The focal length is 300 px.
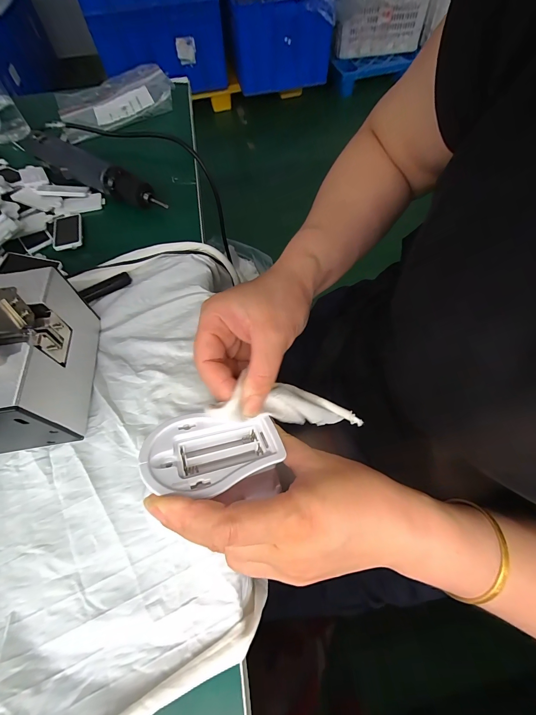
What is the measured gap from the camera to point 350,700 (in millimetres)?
570

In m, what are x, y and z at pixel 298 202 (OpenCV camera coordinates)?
(0.168, -0.839, 1.651)

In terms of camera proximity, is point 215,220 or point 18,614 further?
point 215,220

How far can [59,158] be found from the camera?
1.352 ft

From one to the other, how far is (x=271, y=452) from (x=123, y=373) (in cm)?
16.6

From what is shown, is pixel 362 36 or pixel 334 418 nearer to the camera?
pixel 334 418

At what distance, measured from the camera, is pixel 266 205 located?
1613 mm

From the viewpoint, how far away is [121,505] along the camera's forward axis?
235 millimetres

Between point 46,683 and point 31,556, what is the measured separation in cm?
7.4

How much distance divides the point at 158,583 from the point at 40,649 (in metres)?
0.079

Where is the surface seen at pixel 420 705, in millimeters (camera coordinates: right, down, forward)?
(283, 644, 563)

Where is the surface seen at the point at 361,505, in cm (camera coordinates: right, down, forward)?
(5.4, 8.6, 17.5)

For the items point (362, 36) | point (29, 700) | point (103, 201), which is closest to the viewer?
point (29, 700)

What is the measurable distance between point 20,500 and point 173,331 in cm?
18.3

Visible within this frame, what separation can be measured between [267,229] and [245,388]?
1.595 metres

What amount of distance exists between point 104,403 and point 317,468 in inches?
7.66

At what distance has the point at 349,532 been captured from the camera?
0.170m

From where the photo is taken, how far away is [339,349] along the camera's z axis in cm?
38.3

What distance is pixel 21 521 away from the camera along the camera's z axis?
23.2 centimetres

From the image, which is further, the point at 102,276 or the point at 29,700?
the point at 102,276

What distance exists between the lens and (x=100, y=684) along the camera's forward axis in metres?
0.186

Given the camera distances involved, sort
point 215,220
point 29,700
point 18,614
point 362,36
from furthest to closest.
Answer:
1. point 362,36
2. point 215,220
3. point 18,614
4. point 29,700

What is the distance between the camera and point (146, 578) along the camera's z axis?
0.692ft
